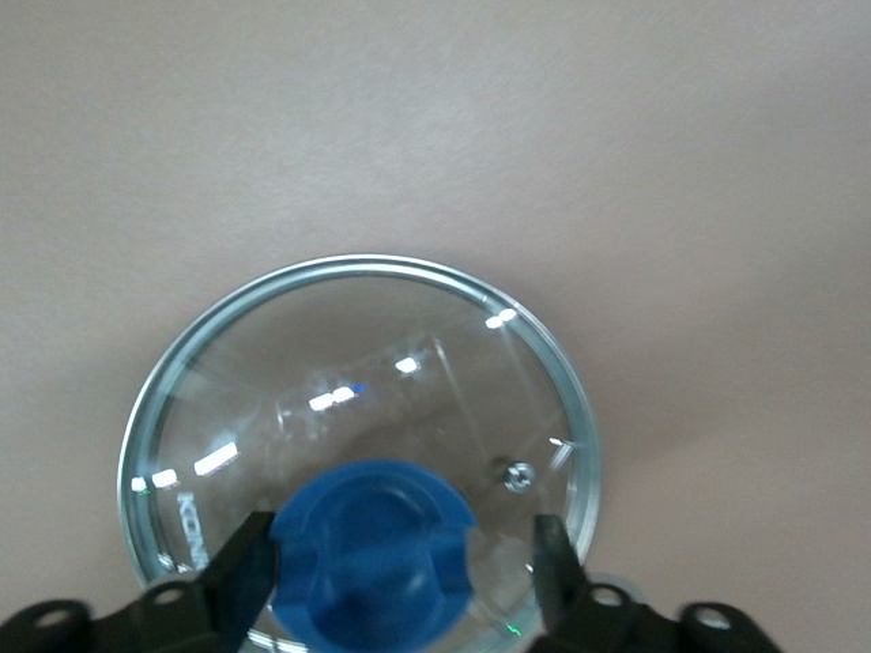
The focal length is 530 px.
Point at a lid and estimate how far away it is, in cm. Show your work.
Pixel: (334, 363)
Opposite edges: (123, 453), (598, 453)
Span in the image = 598 - 123 = 475 px
True span ≈ 18.1 cm
Distance from the camera = focal length * true span / span in the image = 530 * 18.1 / 475 = 20.2 cm
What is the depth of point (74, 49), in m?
0.17
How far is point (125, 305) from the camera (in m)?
0.19
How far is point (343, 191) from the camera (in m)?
0.19
